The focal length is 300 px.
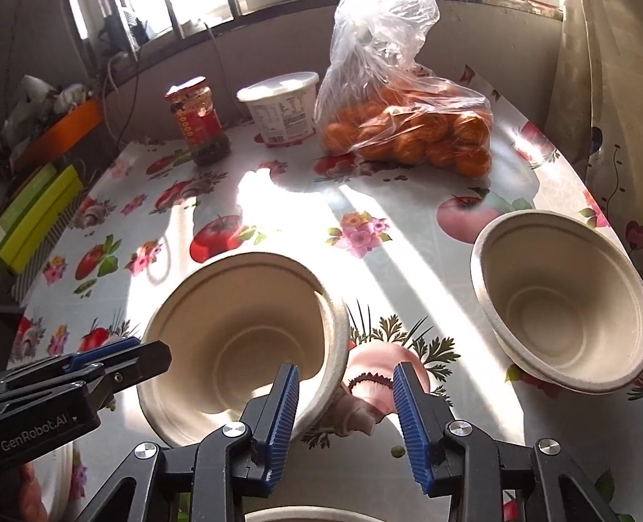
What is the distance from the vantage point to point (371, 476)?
133 millimetres

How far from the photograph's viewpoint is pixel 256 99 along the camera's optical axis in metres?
0.361

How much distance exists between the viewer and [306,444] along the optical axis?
0.154 meters

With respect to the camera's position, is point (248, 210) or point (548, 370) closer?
point (548, 370)

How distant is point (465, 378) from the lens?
6.23 inches

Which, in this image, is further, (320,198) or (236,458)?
(320,198)

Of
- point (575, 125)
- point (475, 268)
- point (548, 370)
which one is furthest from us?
point (575, 125)

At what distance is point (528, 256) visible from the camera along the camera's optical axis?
0.576 feet

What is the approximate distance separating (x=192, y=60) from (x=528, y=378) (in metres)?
0.752

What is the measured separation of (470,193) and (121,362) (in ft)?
1.029

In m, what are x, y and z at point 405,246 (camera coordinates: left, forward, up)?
(-0.068, 0.240, 0.012)

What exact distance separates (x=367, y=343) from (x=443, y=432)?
0.120m

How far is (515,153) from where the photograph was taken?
294 millimetres

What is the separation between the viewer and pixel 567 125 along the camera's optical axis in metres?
0.409

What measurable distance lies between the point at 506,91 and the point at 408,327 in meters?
0.571

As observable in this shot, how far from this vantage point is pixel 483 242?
0.159 m

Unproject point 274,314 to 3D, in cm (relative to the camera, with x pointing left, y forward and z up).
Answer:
(3.2, 20.0, -3.6)

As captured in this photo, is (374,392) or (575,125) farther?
(575,125)

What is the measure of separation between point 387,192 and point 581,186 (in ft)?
0.671

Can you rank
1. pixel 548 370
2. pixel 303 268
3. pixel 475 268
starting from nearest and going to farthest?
pixel 548 370
pixel 475 268
pixel 303 268

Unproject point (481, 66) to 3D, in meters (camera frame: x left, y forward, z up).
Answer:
(-0.295, 0.439, 0.391)

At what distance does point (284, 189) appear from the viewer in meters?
0.335

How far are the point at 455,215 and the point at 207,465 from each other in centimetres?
26.2
